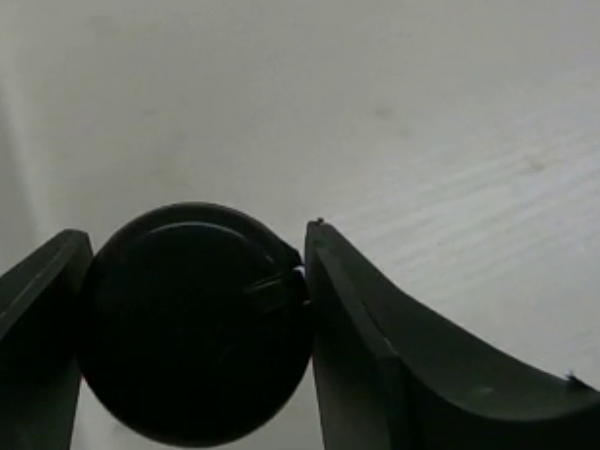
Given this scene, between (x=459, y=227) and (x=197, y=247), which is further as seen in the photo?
(x=459, y=227)

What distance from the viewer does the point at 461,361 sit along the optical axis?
0.279ft

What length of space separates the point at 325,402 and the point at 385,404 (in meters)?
0.049

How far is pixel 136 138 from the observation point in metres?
0.335

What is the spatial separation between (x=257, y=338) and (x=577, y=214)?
0.223m

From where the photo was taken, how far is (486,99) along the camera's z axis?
324mm

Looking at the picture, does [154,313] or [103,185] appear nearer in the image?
[154,313]

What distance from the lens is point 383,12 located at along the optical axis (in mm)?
336

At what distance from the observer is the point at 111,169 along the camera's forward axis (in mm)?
334

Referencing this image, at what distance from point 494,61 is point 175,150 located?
0.142m

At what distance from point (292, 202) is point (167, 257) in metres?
0.203

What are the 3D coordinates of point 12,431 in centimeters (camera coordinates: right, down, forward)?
(-3.5, 2.5, 9.3)

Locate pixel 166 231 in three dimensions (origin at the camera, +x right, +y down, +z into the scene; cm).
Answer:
(-2.2, 0.1, 12.2)

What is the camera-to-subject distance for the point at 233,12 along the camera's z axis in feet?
1.126

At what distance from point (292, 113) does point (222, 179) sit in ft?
0.137

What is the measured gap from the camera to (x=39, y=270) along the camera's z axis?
0.379 feet

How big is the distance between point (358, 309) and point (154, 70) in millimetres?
264

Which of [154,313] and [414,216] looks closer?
[154,313]

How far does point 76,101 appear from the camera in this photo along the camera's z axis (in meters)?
0.342

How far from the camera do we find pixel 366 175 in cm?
32.2

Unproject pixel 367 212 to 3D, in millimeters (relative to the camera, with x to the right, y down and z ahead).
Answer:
(27, -6, 319)

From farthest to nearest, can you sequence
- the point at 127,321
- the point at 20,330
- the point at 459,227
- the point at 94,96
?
the point at 94,96
the point at 459,227
the point at 127,321
the point at 20,330

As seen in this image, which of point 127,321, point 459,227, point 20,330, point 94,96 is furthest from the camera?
point 94,96
